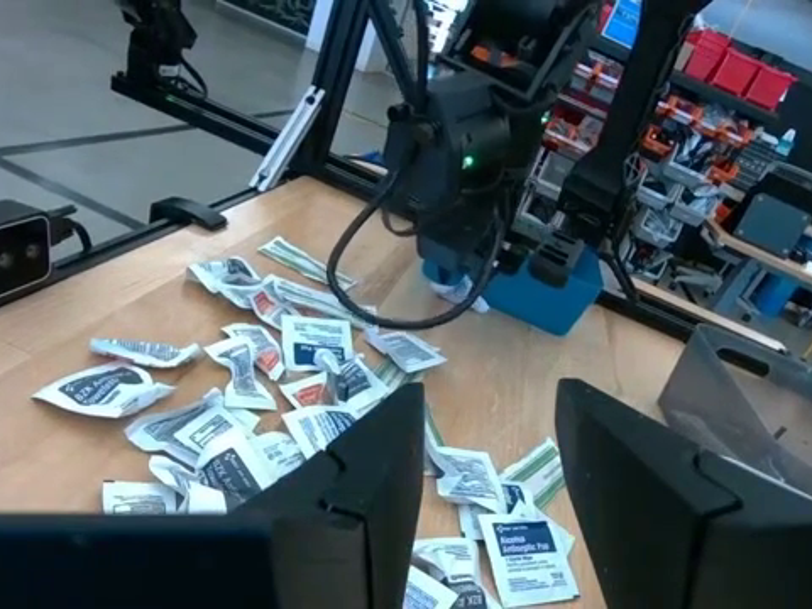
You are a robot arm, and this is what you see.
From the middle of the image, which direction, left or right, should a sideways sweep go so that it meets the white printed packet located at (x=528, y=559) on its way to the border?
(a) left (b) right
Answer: b
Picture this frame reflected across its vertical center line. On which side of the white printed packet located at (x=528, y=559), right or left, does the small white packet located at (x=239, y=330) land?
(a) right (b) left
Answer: a
